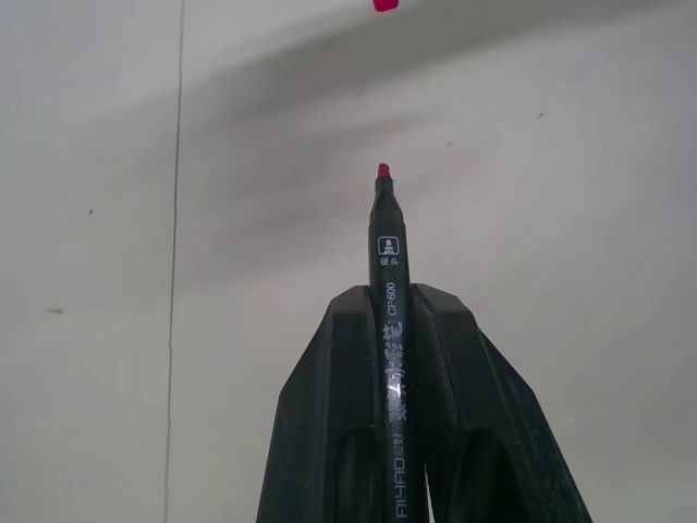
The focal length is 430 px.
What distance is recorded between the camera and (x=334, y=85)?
0.875 feet

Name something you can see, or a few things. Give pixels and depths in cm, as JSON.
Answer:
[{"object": "marker", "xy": [388, 286], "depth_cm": 8.7}]

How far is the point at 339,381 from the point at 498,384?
0.077 feet

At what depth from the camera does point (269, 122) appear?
27.4 cm

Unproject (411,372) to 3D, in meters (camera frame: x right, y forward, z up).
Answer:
(0.011, 0.078, -0.020)

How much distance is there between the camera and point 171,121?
30.1 centimetres

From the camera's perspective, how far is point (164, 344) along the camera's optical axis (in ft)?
0.806

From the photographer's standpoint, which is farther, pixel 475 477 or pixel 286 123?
pixel 286 123

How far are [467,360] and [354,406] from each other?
0.019m

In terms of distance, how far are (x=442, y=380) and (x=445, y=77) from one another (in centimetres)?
23.1

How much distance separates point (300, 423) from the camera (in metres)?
0.061

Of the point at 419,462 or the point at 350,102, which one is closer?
the point at 419,462

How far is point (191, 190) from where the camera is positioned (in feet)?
0.904

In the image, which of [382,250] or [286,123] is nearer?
[382,250]

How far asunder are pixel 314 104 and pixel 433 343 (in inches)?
9.05

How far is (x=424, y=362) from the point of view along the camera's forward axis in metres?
0.074

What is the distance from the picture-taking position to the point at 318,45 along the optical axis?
0.280 metres

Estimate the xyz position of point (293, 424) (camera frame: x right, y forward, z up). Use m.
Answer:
(-0.008, 0.061, -0.023)
